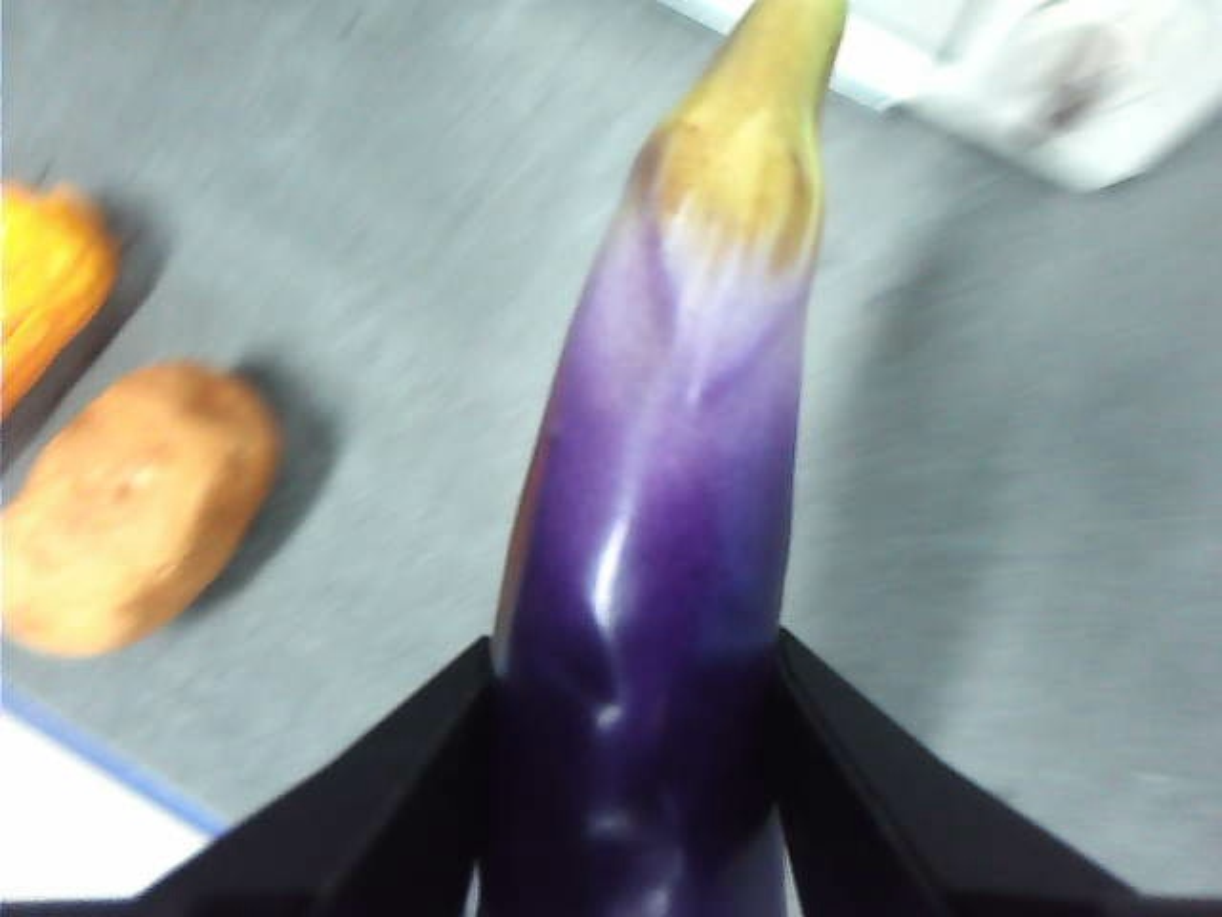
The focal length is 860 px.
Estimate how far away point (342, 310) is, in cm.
30.1
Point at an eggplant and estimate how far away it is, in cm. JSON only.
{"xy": [634, 640], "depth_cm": 8.7}
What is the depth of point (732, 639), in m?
0.092
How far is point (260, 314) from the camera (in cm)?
30.1
